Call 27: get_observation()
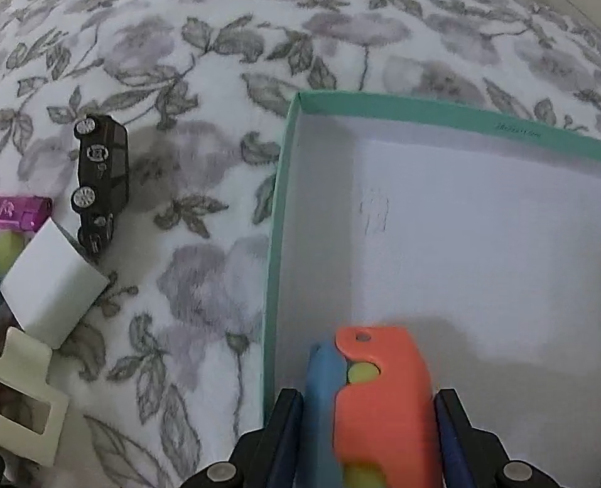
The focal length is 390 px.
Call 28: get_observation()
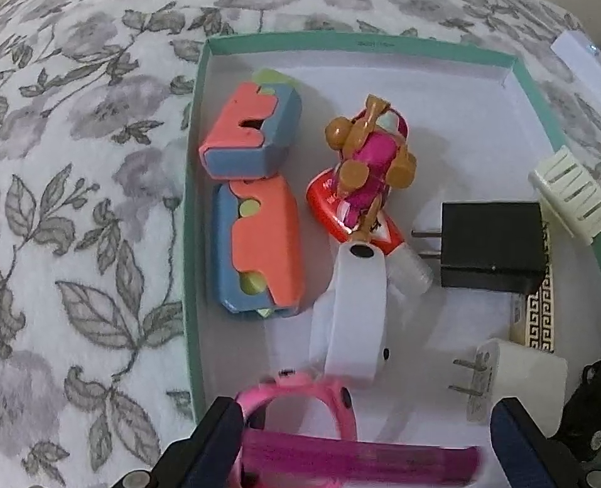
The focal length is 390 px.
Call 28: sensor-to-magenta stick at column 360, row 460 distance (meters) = 0.125
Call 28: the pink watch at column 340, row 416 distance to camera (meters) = 0.134
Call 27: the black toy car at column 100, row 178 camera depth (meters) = 0.154
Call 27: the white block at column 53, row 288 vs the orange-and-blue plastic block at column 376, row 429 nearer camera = orange-and-blue plastic block
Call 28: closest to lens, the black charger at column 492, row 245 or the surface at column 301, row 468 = surface at column 301, row 468
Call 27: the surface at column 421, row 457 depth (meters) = 0.085
